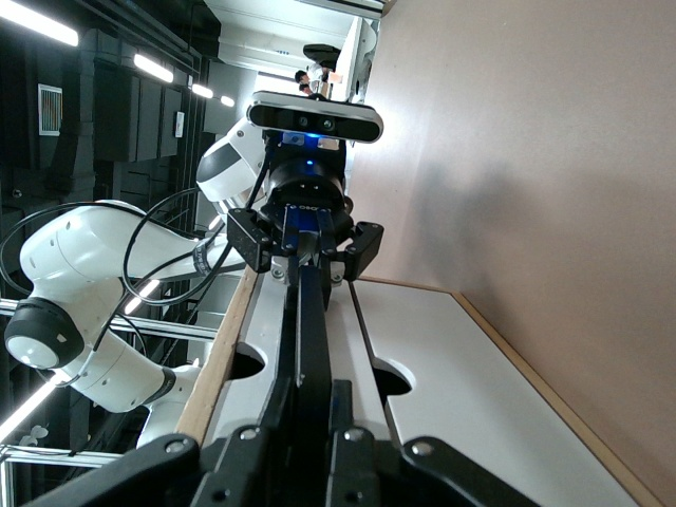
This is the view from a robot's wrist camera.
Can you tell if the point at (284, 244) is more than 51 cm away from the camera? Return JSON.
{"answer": false}

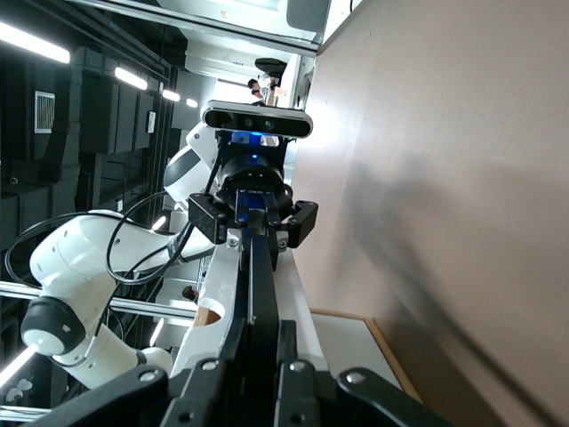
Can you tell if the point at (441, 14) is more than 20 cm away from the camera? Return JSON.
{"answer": true}

